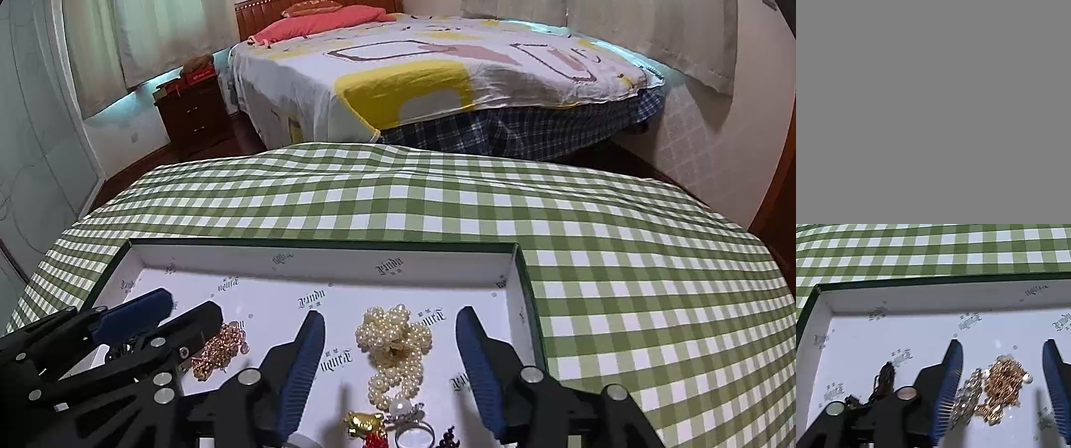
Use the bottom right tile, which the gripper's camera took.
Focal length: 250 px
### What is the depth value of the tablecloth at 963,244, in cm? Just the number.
23.5

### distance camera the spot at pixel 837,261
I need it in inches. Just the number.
10.1

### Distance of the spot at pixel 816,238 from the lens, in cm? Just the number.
28.8

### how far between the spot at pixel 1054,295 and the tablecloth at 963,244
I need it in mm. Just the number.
111

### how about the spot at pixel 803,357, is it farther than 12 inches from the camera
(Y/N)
N

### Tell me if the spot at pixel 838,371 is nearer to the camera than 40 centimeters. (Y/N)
Y

